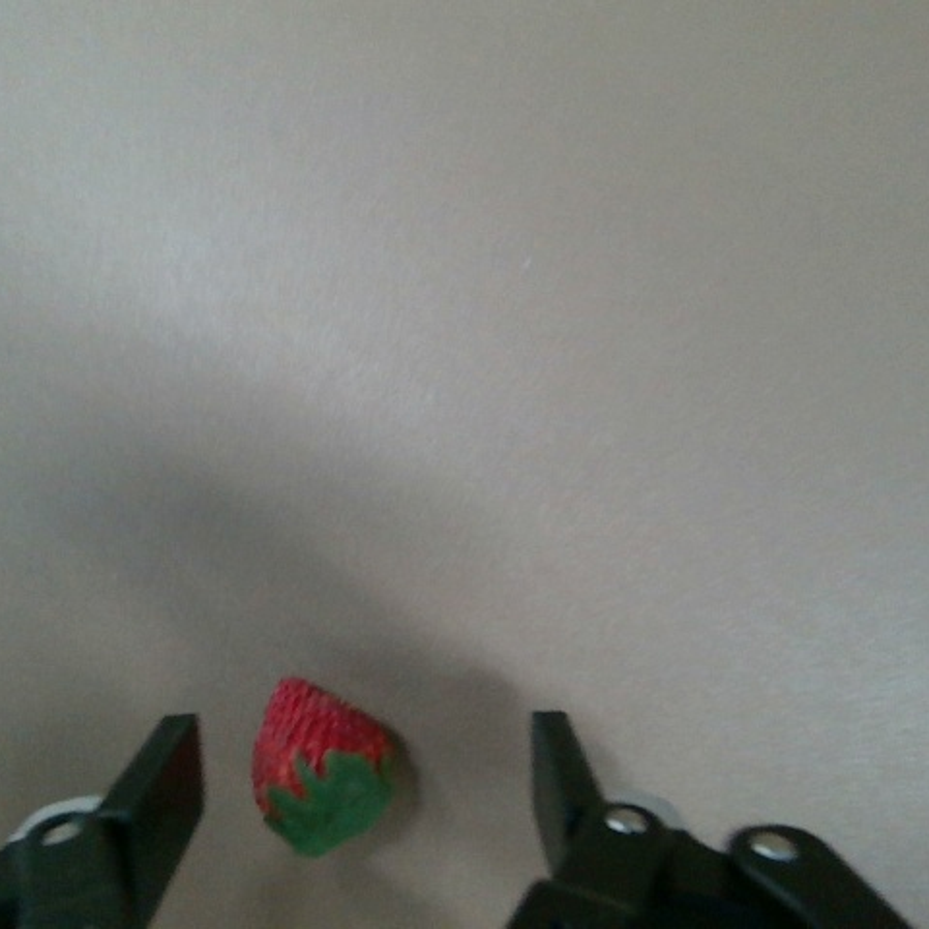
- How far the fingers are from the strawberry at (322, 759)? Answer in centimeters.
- 1.0 centimeters
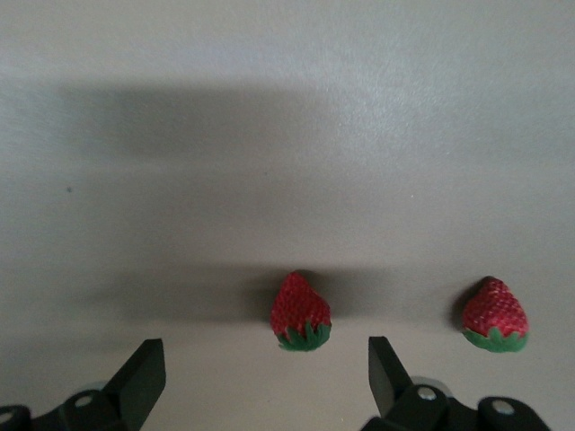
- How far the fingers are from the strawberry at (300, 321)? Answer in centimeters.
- 1.9 centimeters
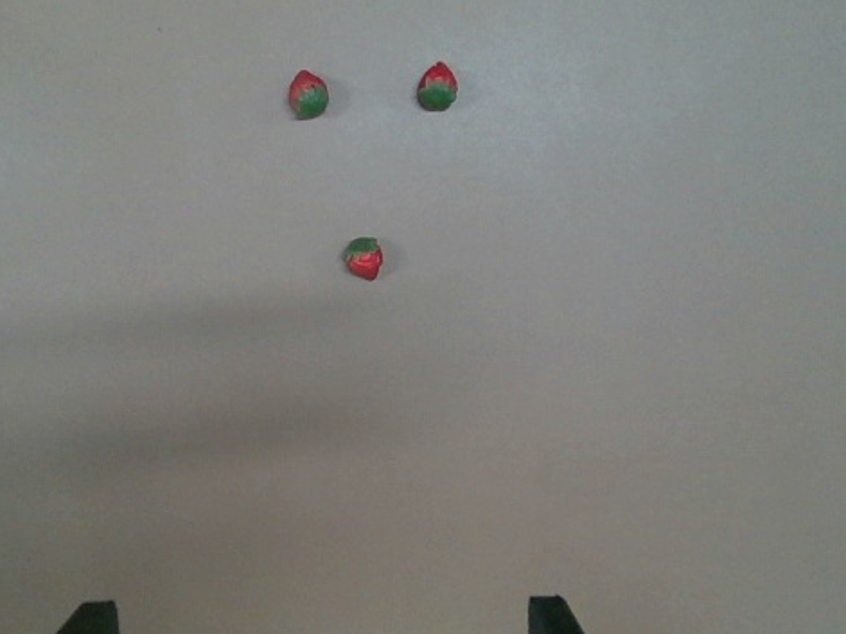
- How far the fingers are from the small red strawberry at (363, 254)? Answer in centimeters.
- 44.9 centimeters
